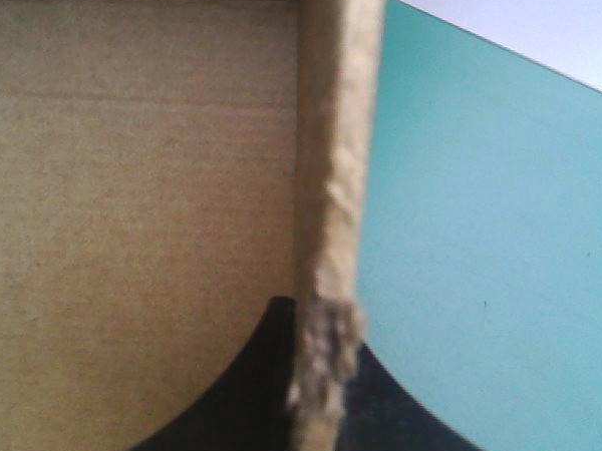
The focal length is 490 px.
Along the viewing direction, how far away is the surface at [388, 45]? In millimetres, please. 458mm
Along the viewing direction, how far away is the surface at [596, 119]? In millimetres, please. 413mm
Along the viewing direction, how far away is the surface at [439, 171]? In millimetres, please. 408mm
